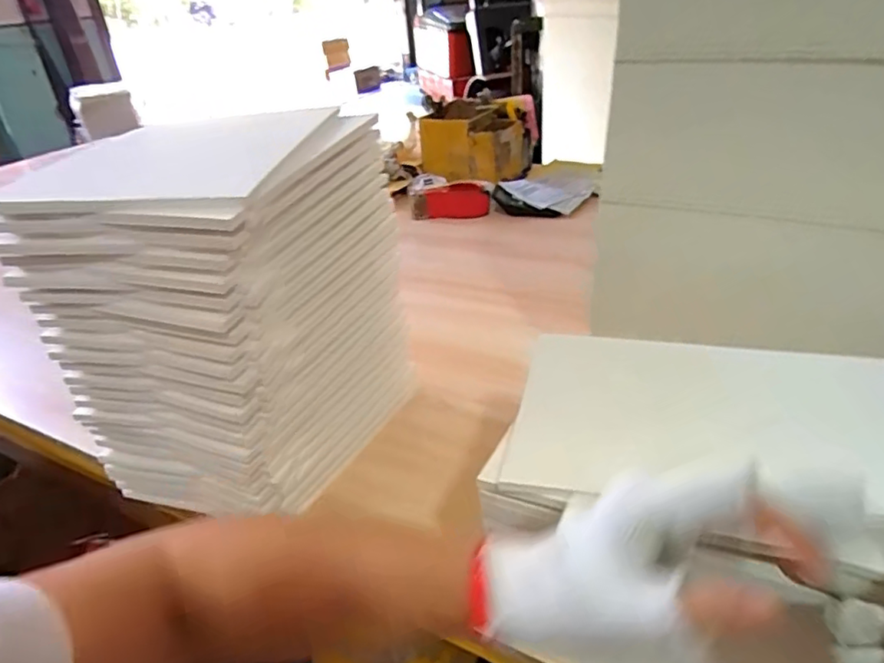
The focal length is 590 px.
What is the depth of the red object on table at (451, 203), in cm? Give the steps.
Endpoints: (413, 200), (490, 200)
True span ≈ 16.0 cm
Span in the image = 490 - 413 = 77 px
Depth = focal length · true span / span in the image = 590 · 16.0 / 77 = 122.6 cm
